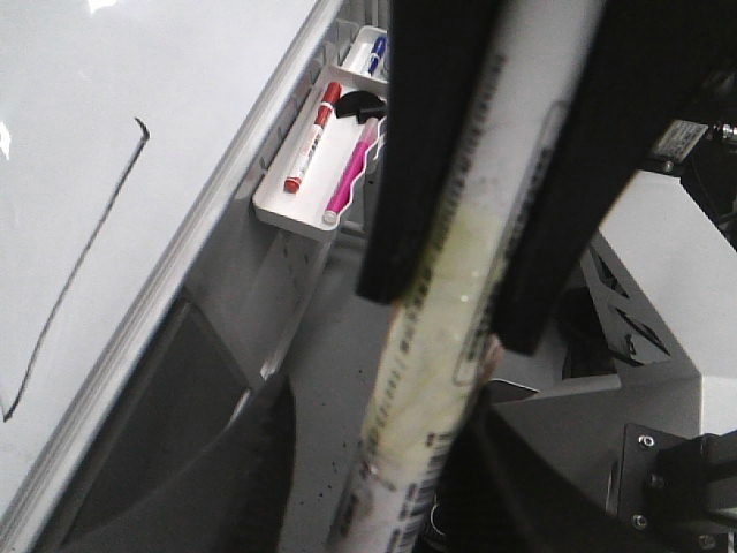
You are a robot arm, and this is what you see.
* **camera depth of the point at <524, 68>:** 76 mm
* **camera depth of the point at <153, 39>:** 339 mm
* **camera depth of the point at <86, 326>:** 302 mm
